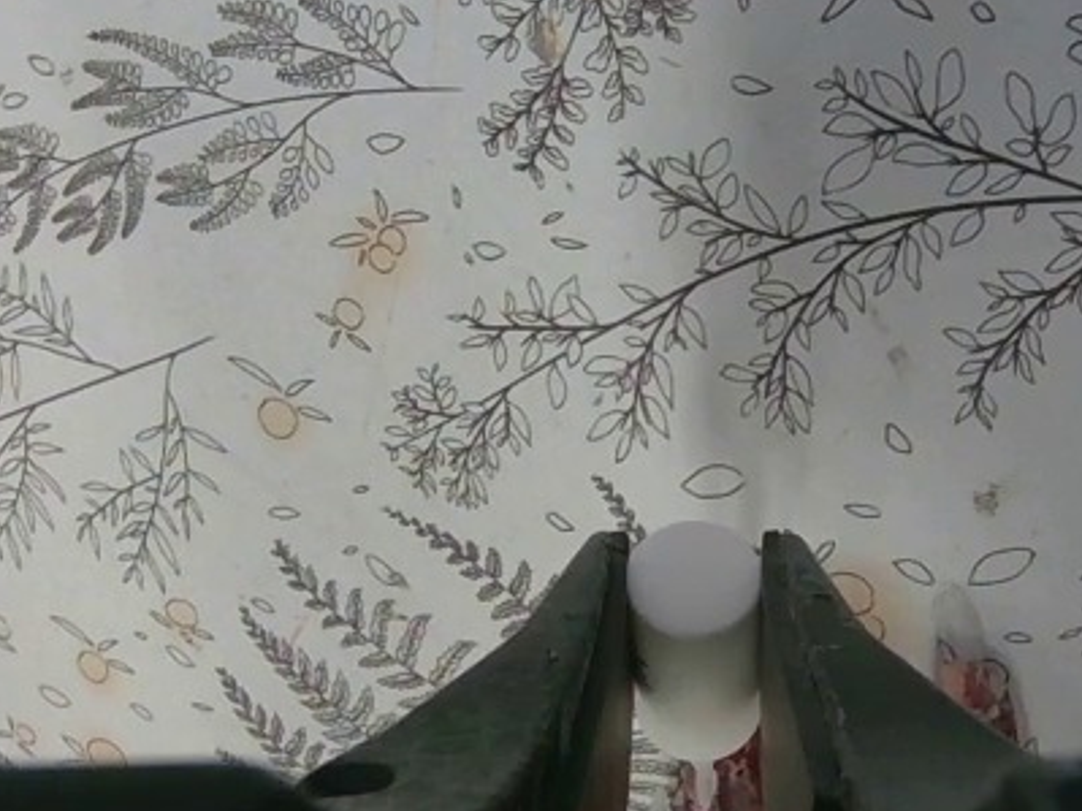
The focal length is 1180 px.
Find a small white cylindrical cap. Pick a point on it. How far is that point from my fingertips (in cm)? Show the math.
Where the fingertips would meet: pixel (696, 562), depth ≈ 14.9 cm
Small white cylindrical cap: pixel (695, 568), depth ≈ 13.0 cm
Forward = object depth − fingertip depth = 13.0 − 14.9 = -1.9 cm
Right of the fingertips ≈ 0.0 cm
Down from the fingertips ≈ -0.2 cm
Straight-line distance = √(forward² + right² + down²) = √((-1.9)² + 0.0² + (-0.2)²) = 1.9 cm
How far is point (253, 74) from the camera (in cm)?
18.8
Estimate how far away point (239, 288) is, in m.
0.203
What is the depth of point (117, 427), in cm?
22.5
